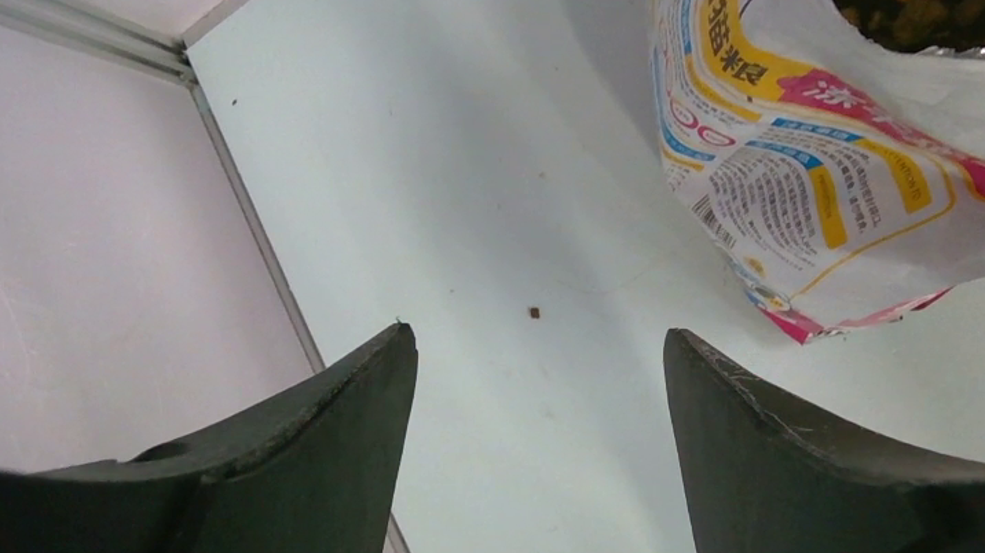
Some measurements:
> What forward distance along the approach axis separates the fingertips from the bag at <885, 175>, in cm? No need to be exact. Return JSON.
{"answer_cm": 9}
